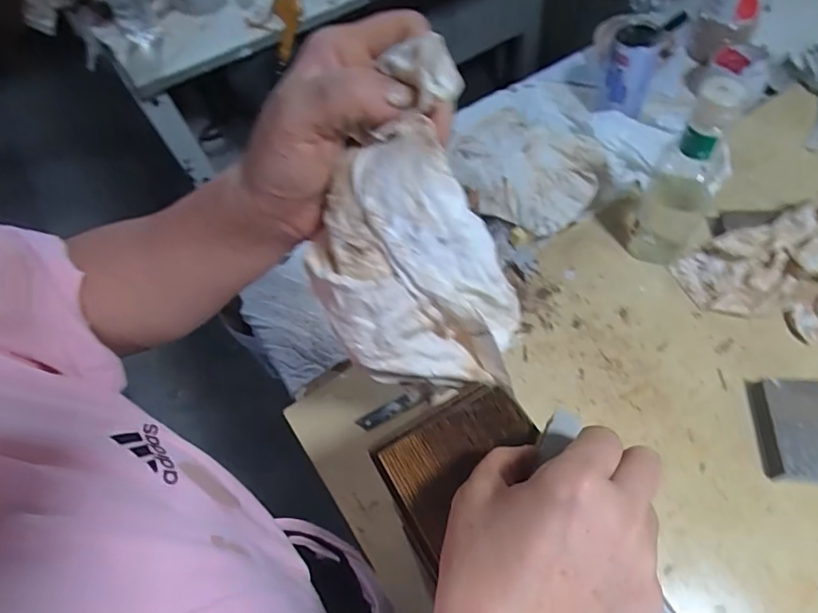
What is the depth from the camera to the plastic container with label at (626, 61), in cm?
67.2
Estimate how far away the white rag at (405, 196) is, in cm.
26.4
